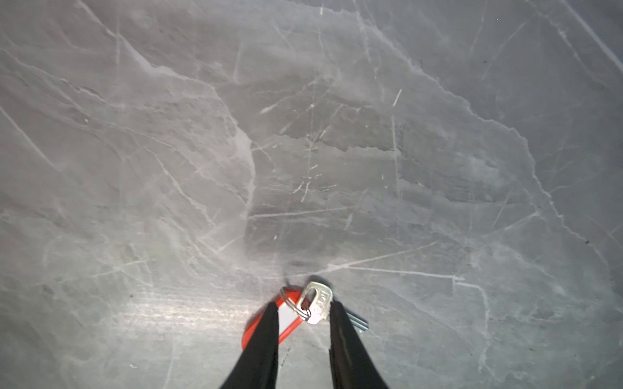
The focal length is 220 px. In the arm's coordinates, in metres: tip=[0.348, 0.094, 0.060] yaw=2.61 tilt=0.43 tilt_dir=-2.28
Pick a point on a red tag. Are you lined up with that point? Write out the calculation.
Red tag: at (292, 296)
Spot straight below the gripper: (295, 266)
Gap right in the picture ~ -0.002 m
Gap up in the picture ~ -0.018 m
Picture right, in the arm's axes = (cos(yaw), sin(yaw)) = (cos(2.61), sin(2.61)) = (-0.862, 0.507)
Picture up, in the arm's axes = (-sin(yaw), cos(yaw)) = (-0.507, -0.862)
Move = gap right * picture right + gap up * picture up = -0.002 * (-0.862, 0.507) + (-0.018) * (-0.507, -0.862) = (0.011, 0.015) m
New position = tip + move = (0.348, 0.094) + (0.011, 0.015) = (0.359, 0.109) m
Length of the move = sqrt(0.011**2 + 0.015**2) = 0.019 m
Lined up (within 0.02 m)? 0.019 < 0.02, so yes
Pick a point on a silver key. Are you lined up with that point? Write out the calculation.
Silver key: at (316, 300)
Spot straight below the gripper: (295, 266)
Gap right in the picture ~ 0.014 m
Gap up in the picture ~ -0.021 m
Picture right, in the arm's axes = (cos(yaw), sin(yaw)) = (cos(2.61), sin(2.61)) = (-0.862, 0.507)
Picture up, in the arm's axes = (-sin(yaw), cos(yaw)) = (-0.507, -0.862)
Move = gap right * picture right + gap up * picture up = 0.014 * (-0.862, 0.507) + (-0.021) * (-0.507, -0.862) = (-0.001, 0.025) m
New position = tip + move = (0.348, 0.094) + (-0.001, 0.025) = (0.347, 0.119) m
Length of the move = sqrt((-0.001)**2 + 0.025**2) = 0.025 m
Lined up (within 0.02 m)? 0.025 >= 0.02, so no
